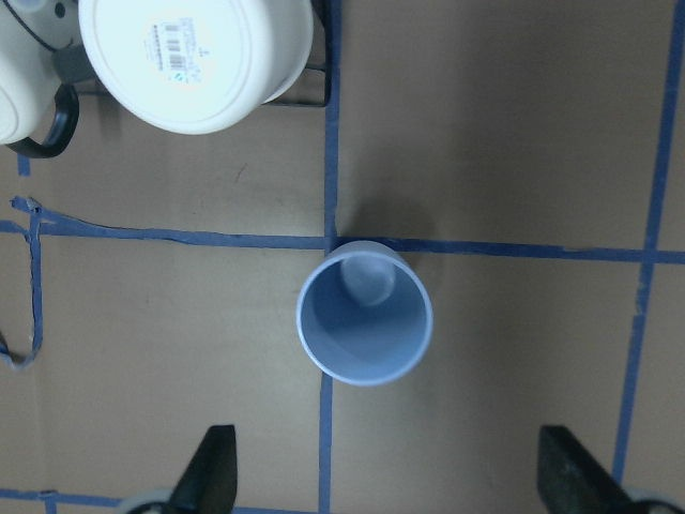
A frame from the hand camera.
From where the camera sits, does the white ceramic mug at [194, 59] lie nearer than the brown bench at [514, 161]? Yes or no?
Yes.
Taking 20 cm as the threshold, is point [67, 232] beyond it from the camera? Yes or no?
Yes.
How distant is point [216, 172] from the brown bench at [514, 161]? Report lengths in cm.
22.2 cm.
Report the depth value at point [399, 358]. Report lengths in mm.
302 mm.
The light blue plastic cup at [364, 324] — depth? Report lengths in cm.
36.9 cm.
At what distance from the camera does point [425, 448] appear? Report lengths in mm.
412 mm.
